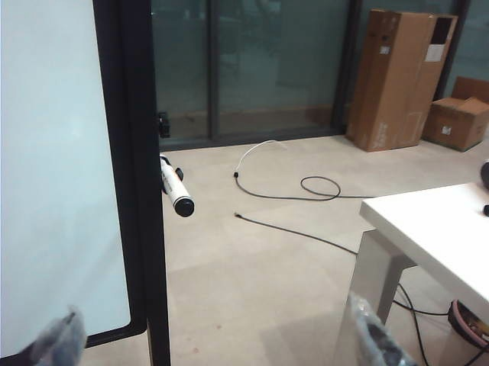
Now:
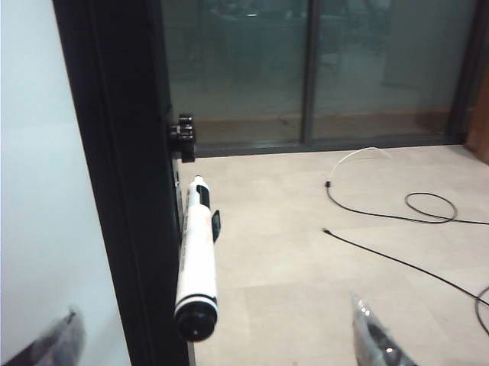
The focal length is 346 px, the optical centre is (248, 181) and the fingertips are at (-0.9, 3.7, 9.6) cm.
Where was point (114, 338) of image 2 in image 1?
[114, 256]
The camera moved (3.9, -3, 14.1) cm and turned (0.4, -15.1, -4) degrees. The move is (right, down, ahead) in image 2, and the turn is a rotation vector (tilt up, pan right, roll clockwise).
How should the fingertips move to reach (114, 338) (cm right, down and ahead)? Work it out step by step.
In image 1: (114, 256)
Lens distortion: small
Corrected for the turn = (114, 256) rotated by (-0.4, 15.1, 4) degrees = (206, 248)
Disparity in x = 206 - 114 = 92 px
Pixels from centre = 206 - 248 = -42 px
Depth = (focal length * move right - pixels from centre * move ahead) / disparity = (346 * 3.9 - (-42) * 14.1) / 92 = (1349.4 - (-592.2)) / 92 = 1941.6 / 92 = 21.1 cm
Right of the camera = (x - centre x) * depth / focal length = (114 - 248) * 21.1 / 346 = -8.2 cm
Down from the camera = (y - centre y) * depth / focal length = (338 - 181) * 21.1 / 346 = 9.6 cm
Offset = (right, down, depth) - fingertips = (-8.2, 9.6, 21.1) - (-0.9, 3.7, 9.6) = (-7.3, 5.9, 11.5) cm
Between the fingers? no
